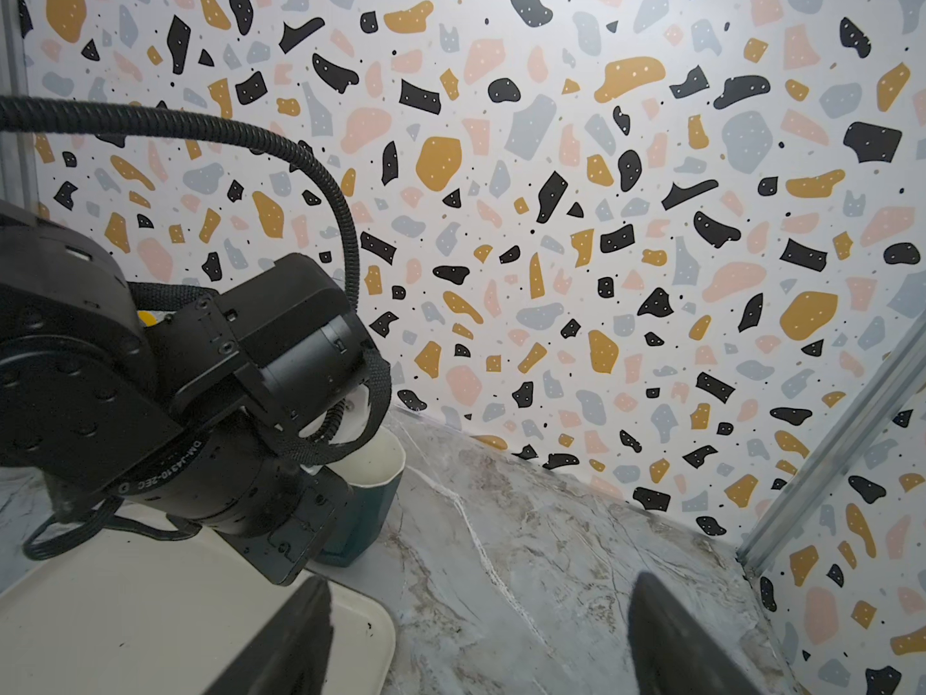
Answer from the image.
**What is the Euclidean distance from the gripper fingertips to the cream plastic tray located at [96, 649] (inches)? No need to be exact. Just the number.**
15

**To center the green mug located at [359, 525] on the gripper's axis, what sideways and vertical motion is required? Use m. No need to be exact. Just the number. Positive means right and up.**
[-0.10, -0.21]

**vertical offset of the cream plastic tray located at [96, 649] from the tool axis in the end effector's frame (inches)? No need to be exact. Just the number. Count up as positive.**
-9

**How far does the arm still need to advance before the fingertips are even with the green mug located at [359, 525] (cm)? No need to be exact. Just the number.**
22

